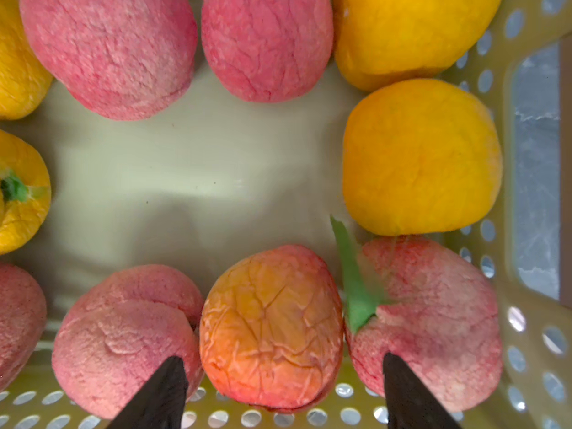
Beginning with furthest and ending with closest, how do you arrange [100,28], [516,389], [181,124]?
[181,124], [516,389], [100,28]

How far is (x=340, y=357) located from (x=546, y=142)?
151 millimetres

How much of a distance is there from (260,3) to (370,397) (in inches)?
6.70

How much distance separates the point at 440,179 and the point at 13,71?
0.591 feet

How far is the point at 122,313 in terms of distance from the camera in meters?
0.13

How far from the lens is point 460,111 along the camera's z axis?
108 millimetres

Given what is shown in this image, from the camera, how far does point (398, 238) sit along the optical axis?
5.17 inches

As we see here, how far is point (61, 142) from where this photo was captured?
0.534ft

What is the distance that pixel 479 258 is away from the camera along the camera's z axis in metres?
0.14

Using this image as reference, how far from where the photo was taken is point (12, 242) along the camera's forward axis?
0.464 ft

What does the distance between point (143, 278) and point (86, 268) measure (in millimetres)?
60

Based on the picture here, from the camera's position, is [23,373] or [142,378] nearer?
[142,378]

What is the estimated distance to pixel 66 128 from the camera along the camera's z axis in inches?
6.38

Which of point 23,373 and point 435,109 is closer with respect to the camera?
point 435,109

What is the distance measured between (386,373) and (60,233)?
17.4cm

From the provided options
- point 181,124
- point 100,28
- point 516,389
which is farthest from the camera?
point 181,124

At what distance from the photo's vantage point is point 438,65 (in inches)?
4.80

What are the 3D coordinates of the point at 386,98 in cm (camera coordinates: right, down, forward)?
(3.8, -4.2, 11.6)

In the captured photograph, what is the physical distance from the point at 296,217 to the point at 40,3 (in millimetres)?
132

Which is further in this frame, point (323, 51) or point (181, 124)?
point (181, 124)

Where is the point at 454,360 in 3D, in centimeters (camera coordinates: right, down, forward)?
(6.2, 4.9, 11.6)

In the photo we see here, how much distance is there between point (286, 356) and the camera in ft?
0.39

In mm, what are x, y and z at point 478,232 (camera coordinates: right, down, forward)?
(89, 7, 143)
